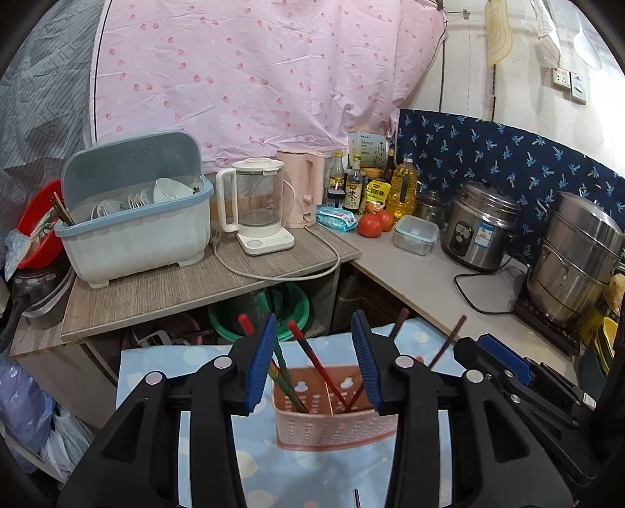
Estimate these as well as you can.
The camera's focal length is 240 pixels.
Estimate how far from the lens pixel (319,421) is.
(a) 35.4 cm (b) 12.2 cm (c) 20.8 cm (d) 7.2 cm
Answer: c
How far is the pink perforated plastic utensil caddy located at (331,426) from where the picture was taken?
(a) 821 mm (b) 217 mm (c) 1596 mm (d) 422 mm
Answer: b
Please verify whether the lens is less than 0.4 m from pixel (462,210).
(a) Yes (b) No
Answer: b
